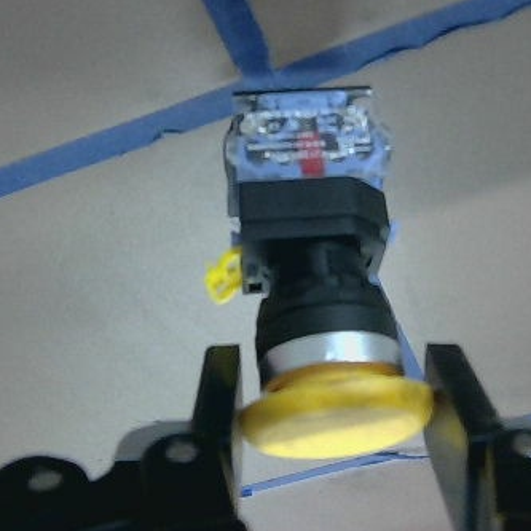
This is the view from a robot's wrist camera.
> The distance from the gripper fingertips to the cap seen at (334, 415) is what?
3.1 cm
